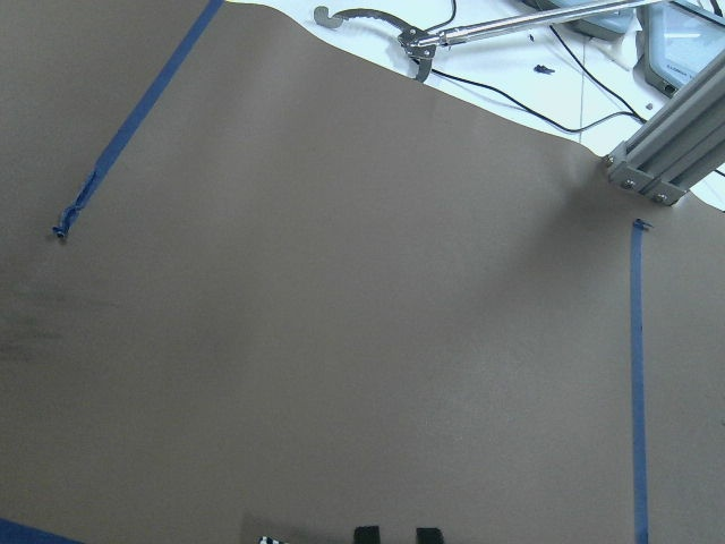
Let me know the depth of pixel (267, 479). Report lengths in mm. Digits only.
282
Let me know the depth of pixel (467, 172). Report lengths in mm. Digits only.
426
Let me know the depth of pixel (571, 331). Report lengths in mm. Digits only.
383
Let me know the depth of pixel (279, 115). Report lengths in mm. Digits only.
399
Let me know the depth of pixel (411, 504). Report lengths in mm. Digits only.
296
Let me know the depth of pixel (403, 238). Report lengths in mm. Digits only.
380
